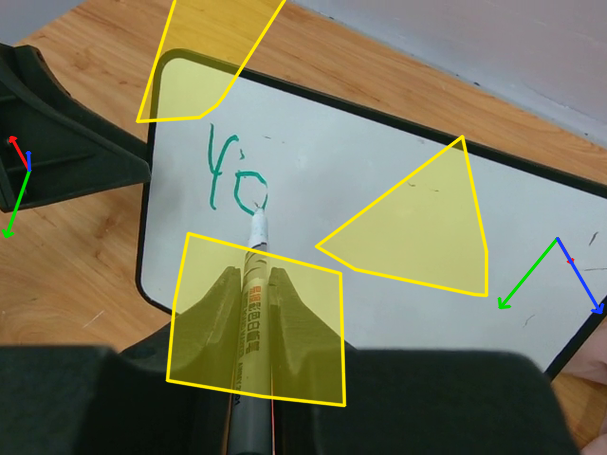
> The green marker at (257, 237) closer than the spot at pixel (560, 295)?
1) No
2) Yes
2
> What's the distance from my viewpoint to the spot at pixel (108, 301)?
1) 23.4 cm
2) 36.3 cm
2
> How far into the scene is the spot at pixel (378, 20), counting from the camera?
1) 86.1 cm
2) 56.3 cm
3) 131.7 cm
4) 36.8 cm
2
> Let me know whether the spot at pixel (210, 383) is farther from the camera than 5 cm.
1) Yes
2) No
1
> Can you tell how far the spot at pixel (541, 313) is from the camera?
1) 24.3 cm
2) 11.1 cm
1
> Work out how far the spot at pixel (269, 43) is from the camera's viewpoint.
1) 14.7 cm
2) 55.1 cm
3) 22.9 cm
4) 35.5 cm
2
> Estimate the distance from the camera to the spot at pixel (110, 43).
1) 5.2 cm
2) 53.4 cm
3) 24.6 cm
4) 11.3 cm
2
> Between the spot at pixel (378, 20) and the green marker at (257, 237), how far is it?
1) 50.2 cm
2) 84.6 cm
1
